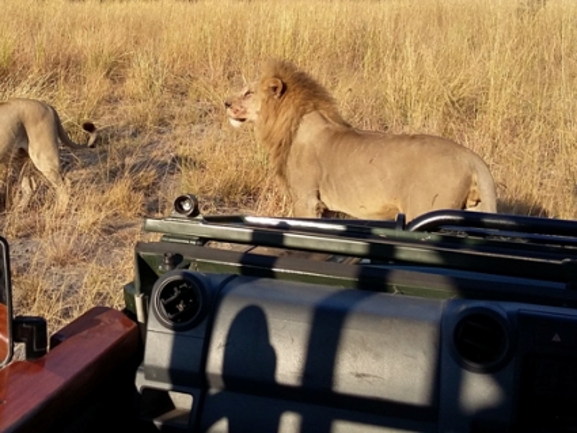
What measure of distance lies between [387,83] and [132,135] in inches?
96.9

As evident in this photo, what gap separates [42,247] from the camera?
20.2 feet

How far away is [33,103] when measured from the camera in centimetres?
732

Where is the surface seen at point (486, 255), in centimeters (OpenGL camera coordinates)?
(38, -8, -202)

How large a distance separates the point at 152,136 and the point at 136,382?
24.7ft

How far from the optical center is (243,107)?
686cm

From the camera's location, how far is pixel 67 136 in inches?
304

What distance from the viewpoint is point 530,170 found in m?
7.81

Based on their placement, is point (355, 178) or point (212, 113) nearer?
point (355, 178)

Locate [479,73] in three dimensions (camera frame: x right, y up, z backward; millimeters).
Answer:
(1811, 1357, -9859)

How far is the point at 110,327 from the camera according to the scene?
2.02m

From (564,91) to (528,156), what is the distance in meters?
1.56

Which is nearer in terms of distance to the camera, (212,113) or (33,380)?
(33,380)

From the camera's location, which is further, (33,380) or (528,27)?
(528,27)

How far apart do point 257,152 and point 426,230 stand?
5.47m

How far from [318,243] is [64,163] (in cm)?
671

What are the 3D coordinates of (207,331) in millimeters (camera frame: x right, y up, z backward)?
(-149, -211, -1848)

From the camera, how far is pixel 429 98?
9.33 meters

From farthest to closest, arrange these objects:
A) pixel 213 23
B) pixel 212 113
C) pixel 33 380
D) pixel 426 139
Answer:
1. pixel 213 23
2. pixel 212 113
3. pixel 426 139
4. pixel 33 380

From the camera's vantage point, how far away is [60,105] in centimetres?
924

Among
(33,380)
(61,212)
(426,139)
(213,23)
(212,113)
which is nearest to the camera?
(33,380)

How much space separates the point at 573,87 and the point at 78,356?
27.8 ft

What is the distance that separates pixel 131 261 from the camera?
19.3 feet
